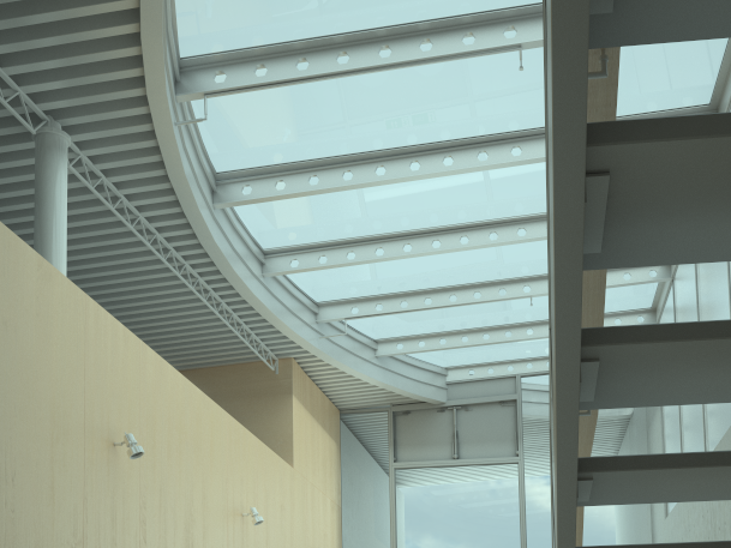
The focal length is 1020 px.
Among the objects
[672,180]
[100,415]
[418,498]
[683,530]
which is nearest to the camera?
[672,180]

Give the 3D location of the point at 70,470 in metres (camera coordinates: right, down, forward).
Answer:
(-1.96, 1.28, 6.85)

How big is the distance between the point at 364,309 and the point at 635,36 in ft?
36.9

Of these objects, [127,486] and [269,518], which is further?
[269,518]

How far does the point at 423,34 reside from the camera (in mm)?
8078

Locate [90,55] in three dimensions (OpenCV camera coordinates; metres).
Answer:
(-1.69, -1.27, 7.23)

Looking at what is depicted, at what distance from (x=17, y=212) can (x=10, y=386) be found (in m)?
3.22

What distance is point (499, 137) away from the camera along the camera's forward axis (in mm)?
9533

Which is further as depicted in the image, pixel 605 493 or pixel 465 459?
pixel 465 459

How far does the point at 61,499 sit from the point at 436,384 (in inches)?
375

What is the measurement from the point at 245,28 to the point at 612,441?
940 centimetres

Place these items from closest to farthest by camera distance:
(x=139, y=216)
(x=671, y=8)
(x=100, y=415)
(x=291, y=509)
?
1. (x=671, y=8)
2. (x=100, y=415)
3. (x=139, y=216)
4. (x=291, y=509)

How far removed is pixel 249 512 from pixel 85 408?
3.82 meters

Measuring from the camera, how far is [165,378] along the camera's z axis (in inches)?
347

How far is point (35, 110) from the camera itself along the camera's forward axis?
772 centimetres

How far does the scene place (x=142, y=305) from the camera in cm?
1140

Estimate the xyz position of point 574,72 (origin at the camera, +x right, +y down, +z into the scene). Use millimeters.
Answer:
(289, -265, 1524)

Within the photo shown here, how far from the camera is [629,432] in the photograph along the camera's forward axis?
15157 millimetres

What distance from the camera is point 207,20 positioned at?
784cm

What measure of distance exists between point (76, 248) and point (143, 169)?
1589mm

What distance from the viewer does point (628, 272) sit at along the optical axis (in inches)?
493

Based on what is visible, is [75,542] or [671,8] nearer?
[671,8]

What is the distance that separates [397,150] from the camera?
9.63 m
